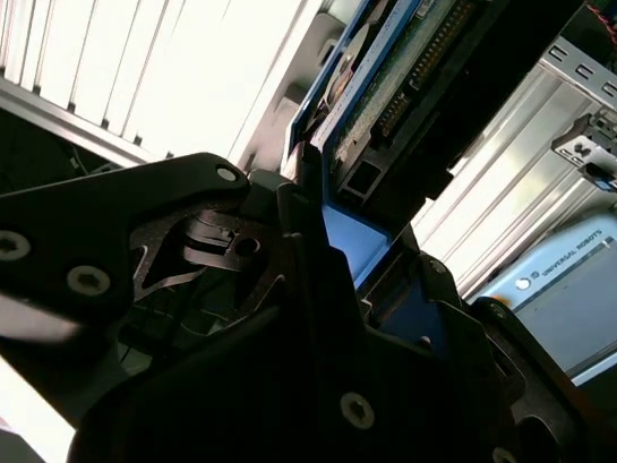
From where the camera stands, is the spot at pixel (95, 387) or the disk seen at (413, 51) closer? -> the spot at pixel (95, 387)
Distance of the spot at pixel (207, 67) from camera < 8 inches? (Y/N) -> N
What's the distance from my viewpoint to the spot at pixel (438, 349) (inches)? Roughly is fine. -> 4 inches
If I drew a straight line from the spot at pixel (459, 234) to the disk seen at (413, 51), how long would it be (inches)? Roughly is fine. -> 18 inches
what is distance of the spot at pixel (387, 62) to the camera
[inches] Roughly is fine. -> 5 inches
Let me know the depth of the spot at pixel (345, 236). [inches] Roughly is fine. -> 5 inches
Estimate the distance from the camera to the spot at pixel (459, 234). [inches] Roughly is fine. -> 22 inches
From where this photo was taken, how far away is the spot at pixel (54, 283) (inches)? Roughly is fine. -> 3 inches
